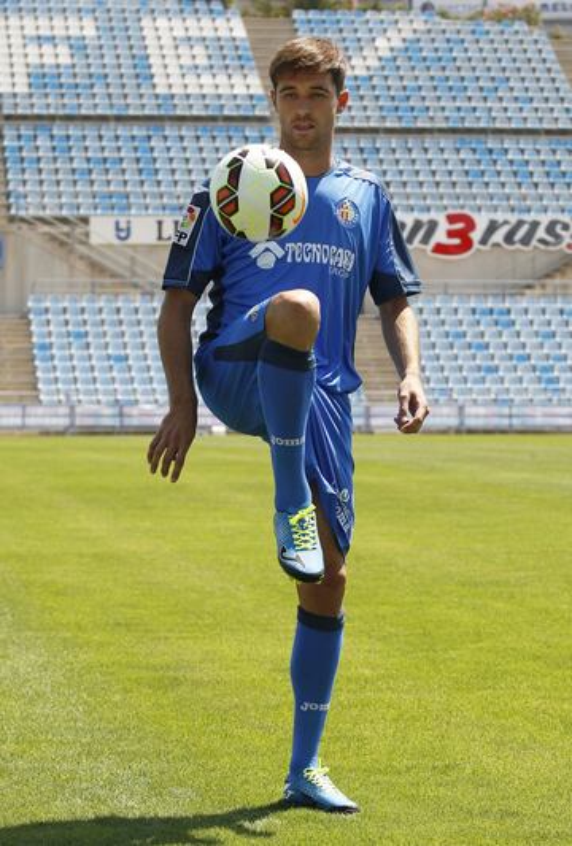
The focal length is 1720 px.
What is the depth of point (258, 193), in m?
5.195
